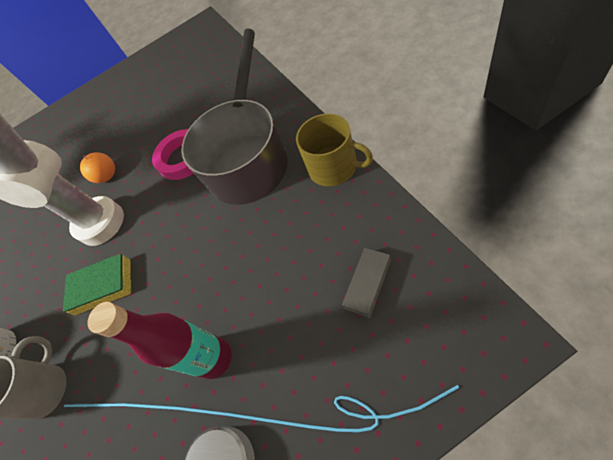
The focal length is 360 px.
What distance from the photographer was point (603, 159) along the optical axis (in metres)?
1.193

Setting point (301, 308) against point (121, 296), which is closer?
point (301, 308)

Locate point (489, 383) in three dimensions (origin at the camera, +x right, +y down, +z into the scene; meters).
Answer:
(0.223, 0.187, 0.444)

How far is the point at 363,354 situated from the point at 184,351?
233 mm

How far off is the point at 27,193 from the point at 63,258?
193mm

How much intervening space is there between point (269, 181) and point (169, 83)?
1.559 ft

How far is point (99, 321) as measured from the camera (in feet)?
1.146

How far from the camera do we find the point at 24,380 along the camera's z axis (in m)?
0.524

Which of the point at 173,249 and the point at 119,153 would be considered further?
the point at 119,153

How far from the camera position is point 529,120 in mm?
1299

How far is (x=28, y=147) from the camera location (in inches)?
22.06

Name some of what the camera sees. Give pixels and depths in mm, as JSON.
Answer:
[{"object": "bottle", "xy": [164, 340], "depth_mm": 405}, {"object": "pot", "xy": [237, 144], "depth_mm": 746}, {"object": "block", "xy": [366, 282], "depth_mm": 520}, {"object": "sponge", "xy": [97, 284], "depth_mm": 633}]

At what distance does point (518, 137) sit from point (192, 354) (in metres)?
1.343

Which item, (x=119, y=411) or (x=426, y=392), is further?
(x=119, y=411)

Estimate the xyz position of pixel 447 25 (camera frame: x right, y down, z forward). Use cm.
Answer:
(65.5, -94.8, 168.3)

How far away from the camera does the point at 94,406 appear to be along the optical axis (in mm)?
555

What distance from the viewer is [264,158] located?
605 millimetres

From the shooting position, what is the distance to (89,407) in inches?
22.01
